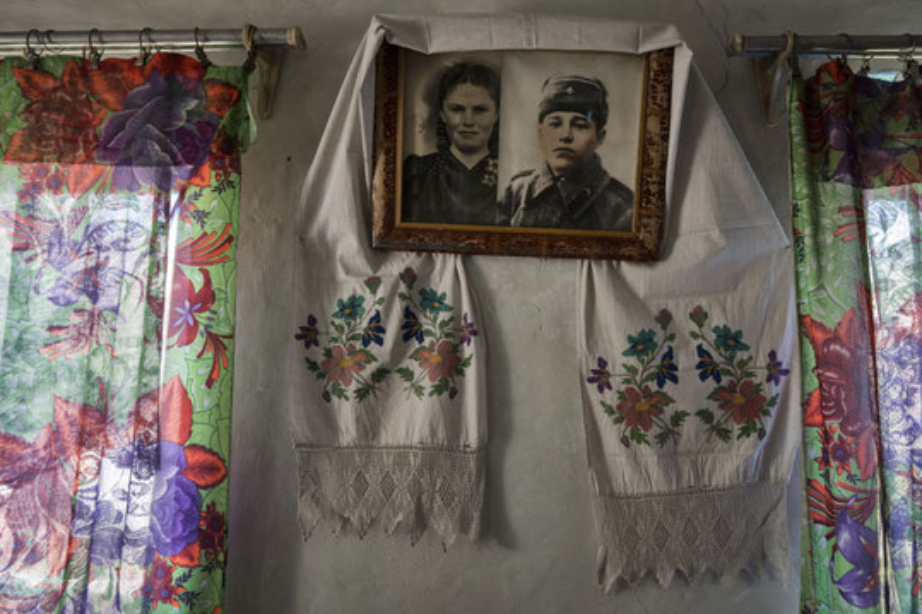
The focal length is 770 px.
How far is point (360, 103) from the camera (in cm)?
138.4
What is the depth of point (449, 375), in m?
1.397
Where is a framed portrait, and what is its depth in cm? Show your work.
Position in the image: (520, 151)
Endpoints: (373, 151), (667, 151)
Span in the image = 667 − 373 = 294 px
True span ≈ 54.4 cm
Distance = focal length × true span ÷ span in the image = 770 × 54.4 ÷ 294 = 142.5 cm
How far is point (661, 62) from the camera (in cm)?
141.1
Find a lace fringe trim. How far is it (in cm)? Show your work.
Position in the image: (693, 534)
Endpoints: (599, 544), (786, 527)
Span in the image = √((786 − 599)² + (544 − 527)²) = 188 px
True span ≈ 33.6 cm
Distance = focal length × true span ÷ span in the image = 770 × 33.6 ÷ 188 = 137.6 cm
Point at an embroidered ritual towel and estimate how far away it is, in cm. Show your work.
Position in the image: (380, 356)
Endpoints: (370, 28), (411, 536)
Span in the image = √((411 − 370)² + (536 − 28)²) = 510 px
True span ≈ 92.8 cm
Distance = focal length × true span ÷ span in the image = 770 × 92.8 ÷ 510 = 140.1 cm
